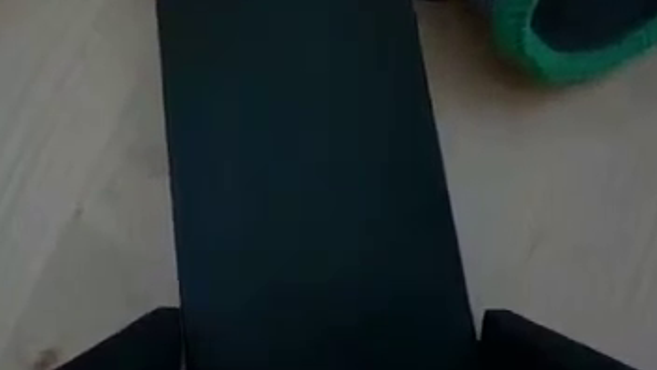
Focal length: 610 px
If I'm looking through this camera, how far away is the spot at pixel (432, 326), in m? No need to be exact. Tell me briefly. The estimated depth of the spot at pixel (432, 326) from the camera is 0.11 meters.
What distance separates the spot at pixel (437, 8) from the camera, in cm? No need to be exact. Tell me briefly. The spot at pixel (437, 8) sits 15 centimeters from the camera.
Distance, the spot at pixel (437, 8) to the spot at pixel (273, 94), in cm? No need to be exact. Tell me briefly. From the spot at pixel (437, 8) to the spot at pixel (273, 94) it is 5 centimeters.
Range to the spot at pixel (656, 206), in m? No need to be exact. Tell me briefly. The camera is separated from the spot at pixel (656, 206) by 0.14 meters.
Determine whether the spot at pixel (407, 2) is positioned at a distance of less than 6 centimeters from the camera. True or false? False.
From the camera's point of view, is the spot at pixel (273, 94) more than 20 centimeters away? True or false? False.
